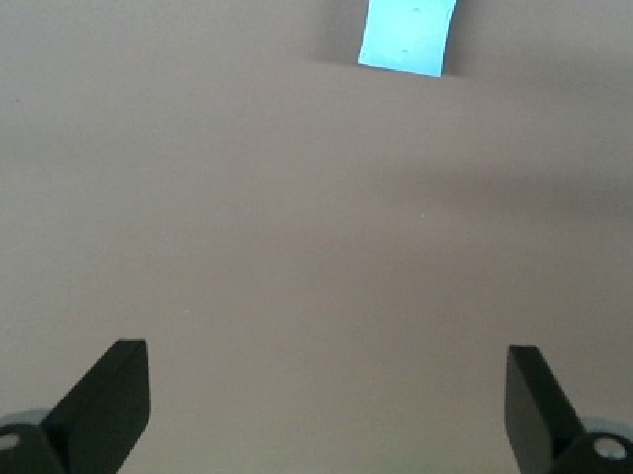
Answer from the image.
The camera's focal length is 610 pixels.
left-right and up-down from the tool axis to the light blue block @ (407, 25) = right: 2 inches, then up: 5 inches
fingertip approach distance the light blue block @ (407, 25) = 11 inches
